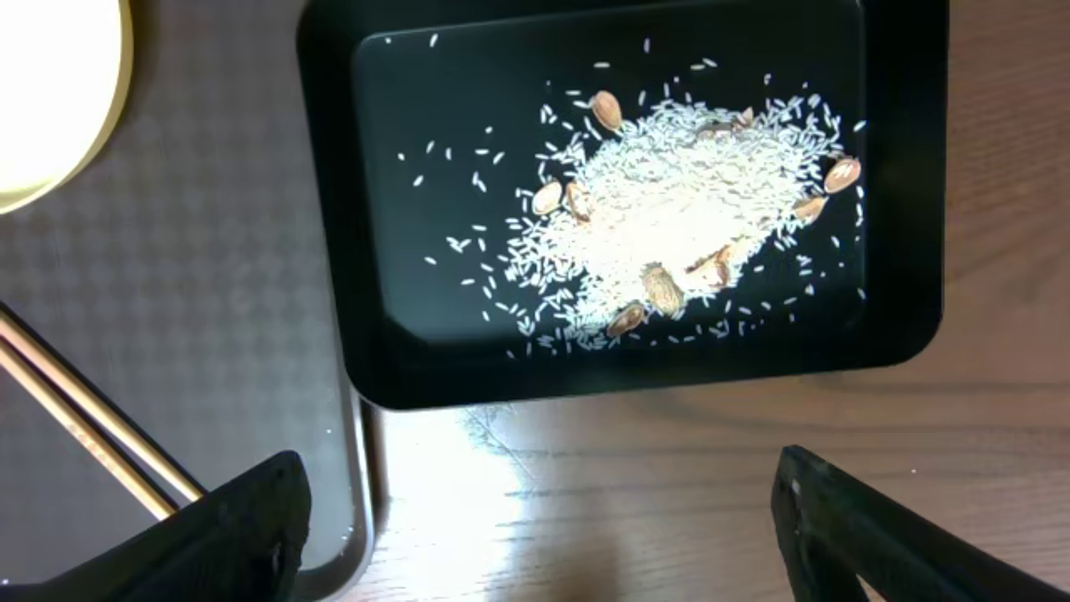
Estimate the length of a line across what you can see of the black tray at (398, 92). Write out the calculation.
Physical size ≈ 27.7 cm
Edge pixels: (323, 204), (942, 204)
Size in pixels = 942 − 323 = 619 px
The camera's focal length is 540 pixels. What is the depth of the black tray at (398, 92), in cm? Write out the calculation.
Distance = focal length × physical size / size in pixels = 540 × 27.7 / 619 = 24.2 cm
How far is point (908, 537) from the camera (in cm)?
6.0
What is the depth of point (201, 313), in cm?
28.1
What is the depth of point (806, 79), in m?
0.262
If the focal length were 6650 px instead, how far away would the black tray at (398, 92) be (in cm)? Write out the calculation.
Distance = focal length × physical size / size in pixels = 6650 × 27.7 / 619 = 297.6 cm
